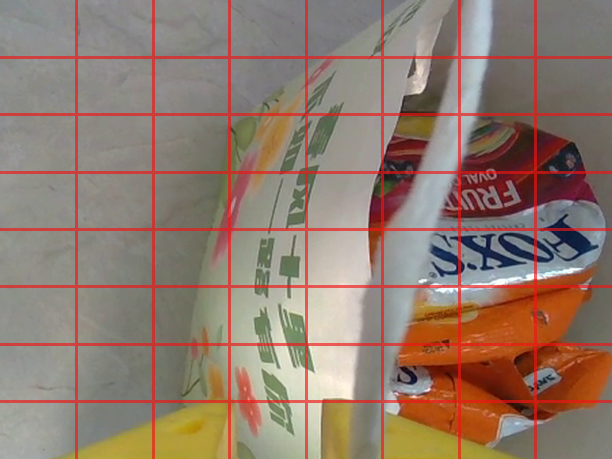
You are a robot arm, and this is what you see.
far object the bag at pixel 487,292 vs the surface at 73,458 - The bag at pixel 487,292.
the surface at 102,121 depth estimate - 34.5 cm.
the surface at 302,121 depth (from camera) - 20.5 cm.
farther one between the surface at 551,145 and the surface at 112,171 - The surface at 112,171.
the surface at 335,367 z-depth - 13.6 cm.
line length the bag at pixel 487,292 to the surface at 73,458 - 14.7 cm.
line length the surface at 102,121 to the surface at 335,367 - 27.5 cm.
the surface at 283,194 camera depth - 18.8 cm.
